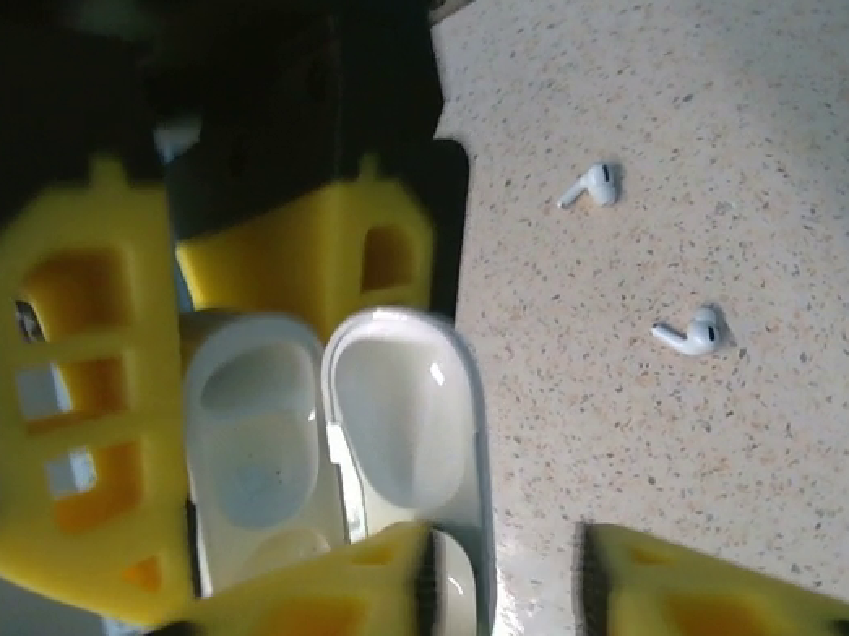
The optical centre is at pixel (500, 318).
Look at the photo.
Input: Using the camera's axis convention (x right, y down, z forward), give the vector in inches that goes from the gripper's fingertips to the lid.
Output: (-0.6, -0.9, -0.2)
